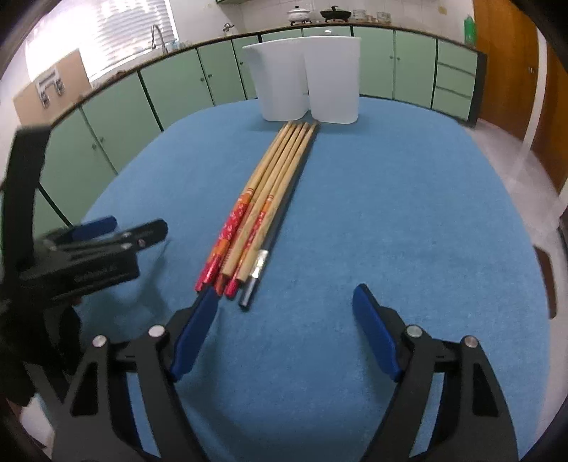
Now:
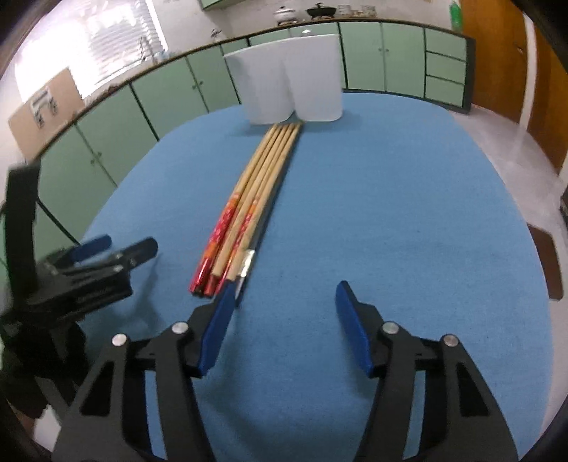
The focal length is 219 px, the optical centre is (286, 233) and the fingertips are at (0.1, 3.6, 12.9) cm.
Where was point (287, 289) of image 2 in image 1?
[302, 293]
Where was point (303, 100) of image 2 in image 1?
[319, 99]
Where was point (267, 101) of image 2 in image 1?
[283, 97]
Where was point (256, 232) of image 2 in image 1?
[269, 232]
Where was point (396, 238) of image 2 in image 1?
[413, 247]
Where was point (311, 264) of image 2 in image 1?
[328, 268]
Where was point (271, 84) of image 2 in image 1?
[289, 81]
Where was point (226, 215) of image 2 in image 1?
[238, 211]
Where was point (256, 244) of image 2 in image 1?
[269, 244]
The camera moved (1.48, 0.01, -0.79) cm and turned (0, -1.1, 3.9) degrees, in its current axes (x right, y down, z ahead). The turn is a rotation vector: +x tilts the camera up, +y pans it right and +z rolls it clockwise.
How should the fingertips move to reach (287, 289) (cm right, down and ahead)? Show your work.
Match in image 1: (302, 293)
Lens distortion: small
With the camera's turn undone = (302, 293) rotated by (0, 1.1, -3.9) degrees = (310, 292)
Parallax in x = 310 - 287 = 23 px
Pixels from centre = 310 - 286 = 24 px
Depth = (focal length · move right - pixels from centre · move ahead) / parallax = (219 · 1.48 - 24 · (-0.79)) / 23 = (324.12 - (-18.96)) / 23 = 343.08 / 23 = 14.9 cm
Right of the camera = (x - centre x) · depth / focal length = (287 - 286) · 14.9 / 219 = 0.1 cm
Down from the camera = (y - centre y) · depth / focal length = (289 - 233) · 14.9 / 219 = 3.8 cm
From the fingertips = (right, down, depth) - fingertips = (0.1, 3.8, 14.9) - (0.1, 3.6, 12.9) = (0.0, 0.2, 2.0) cm
Between the fingers? no
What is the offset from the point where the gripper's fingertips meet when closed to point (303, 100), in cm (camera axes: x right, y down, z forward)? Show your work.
Match in image 1: (319, 99)
Lens distortion: too large to triangulate
Estimated depth ≈ 25.1 cm
Right of the camera ≈ 2.3 cm
Down from the camera ≈ -17.7 cm
From the fingertips = (right, down, depth) - fingertips = (2.3, -17.7, 25.1) - (0.1, 3.6, 12.9) = (2.2, -21.3, 12.2) cm
Between the fingers? no
